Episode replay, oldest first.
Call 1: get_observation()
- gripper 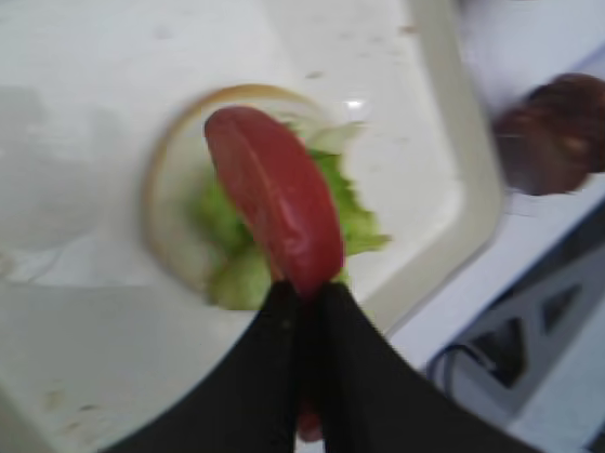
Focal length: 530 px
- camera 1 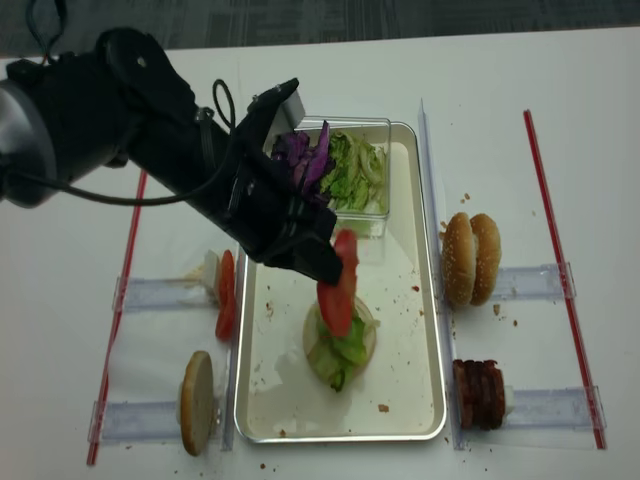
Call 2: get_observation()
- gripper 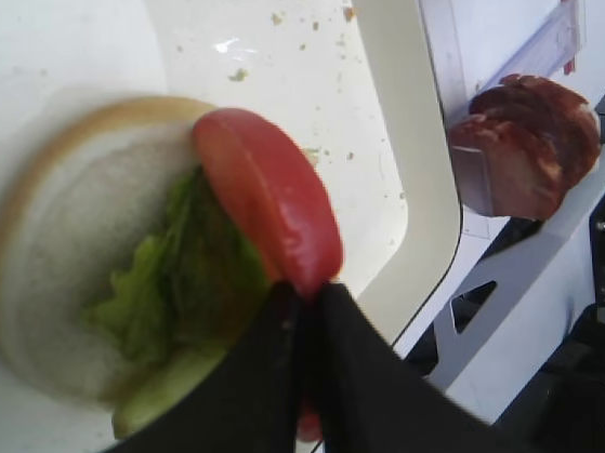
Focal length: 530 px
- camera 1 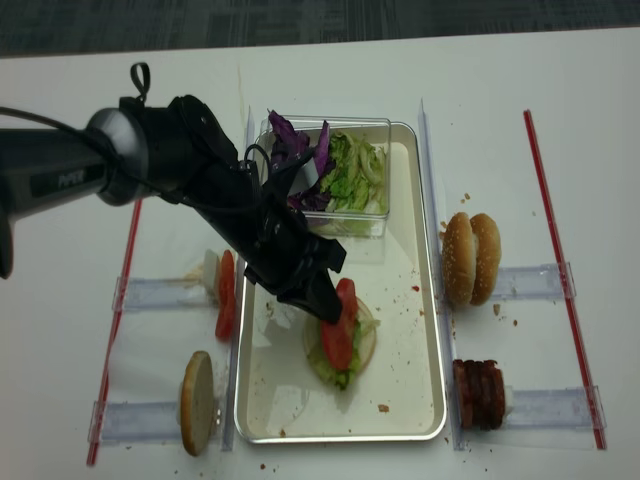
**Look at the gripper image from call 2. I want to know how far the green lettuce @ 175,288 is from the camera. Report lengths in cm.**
13 centimeters

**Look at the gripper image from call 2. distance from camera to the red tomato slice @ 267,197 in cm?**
11 centimeters

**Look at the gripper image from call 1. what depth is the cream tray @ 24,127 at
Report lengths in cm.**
20 centimeters

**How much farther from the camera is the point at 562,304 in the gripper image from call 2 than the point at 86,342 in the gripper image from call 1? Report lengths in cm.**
20 centimeters

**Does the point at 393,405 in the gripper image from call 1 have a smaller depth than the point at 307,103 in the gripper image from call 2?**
yes

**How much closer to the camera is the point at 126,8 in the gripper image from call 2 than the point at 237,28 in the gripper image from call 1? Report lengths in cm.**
9 centimeters

